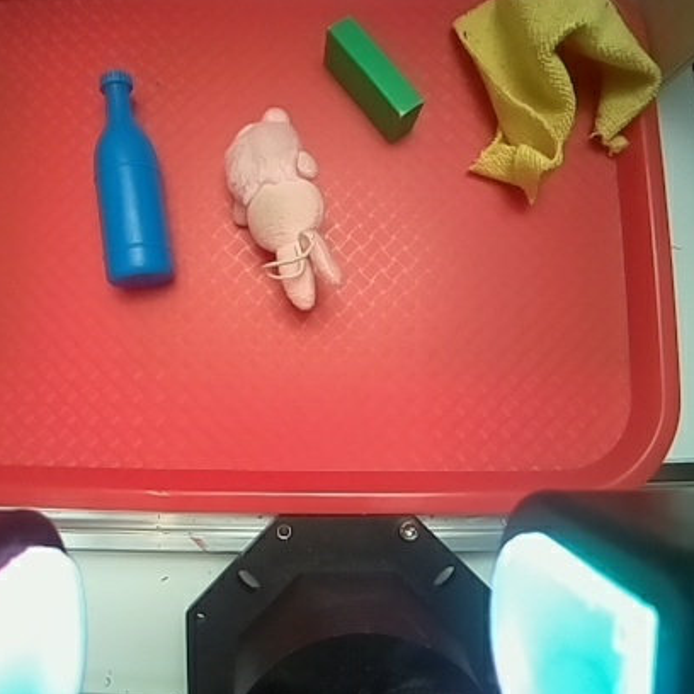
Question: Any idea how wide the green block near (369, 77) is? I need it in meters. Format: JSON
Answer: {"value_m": 0.029}

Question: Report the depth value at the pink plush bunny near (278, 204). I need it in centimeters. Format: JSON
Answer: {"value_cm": 25.7}

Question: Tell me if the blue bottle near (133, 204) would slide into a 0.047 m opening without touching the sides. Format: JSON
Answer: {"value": true}

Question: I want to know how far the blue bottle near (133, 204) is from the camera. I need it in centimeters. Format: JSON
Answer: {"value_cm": 27.1}

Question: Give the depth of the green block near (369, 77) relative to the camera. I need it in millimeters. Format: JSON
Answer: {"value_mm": 274}

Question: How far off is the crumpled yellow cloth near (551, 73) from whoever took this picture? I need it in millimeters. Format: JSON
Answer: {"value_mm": 266}

